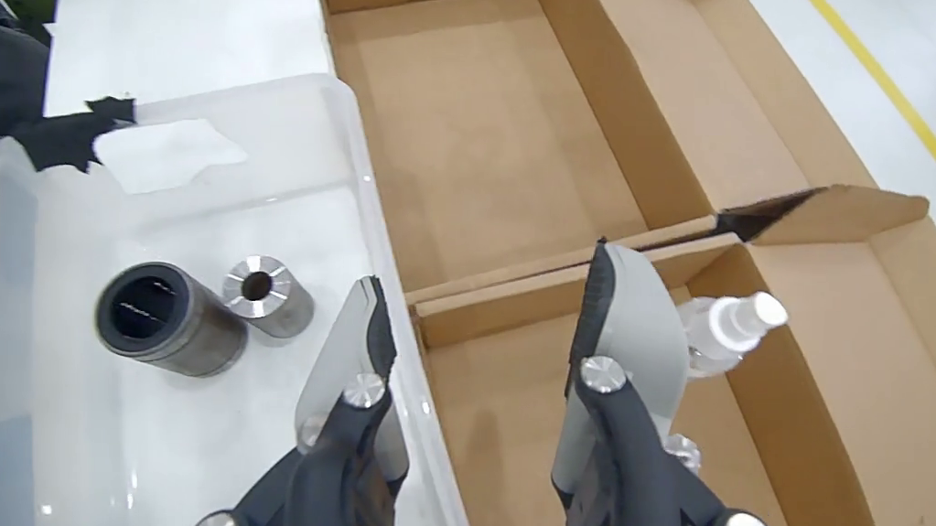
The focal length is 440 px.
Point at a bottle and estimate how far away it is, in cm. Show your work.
Pixel: (729, 335)
Endpoints: (730, 296), (741, 360)
Span in pixels = sqrt((741 - 730)^2 + (360 - 296)^2) = 65 px
Actual span: about 3.1 cm
Distance from the camera = focal length * actual span / span in pixels = 440 * 3.1 / 65 = 21.0 cm
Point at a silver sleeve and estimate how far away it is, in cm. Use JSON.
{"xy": [267, 294], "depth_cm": 26.5}
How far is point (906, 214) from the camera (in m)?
0.353
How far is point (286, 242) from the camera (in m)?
0.316
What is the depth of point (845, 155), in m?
0.413
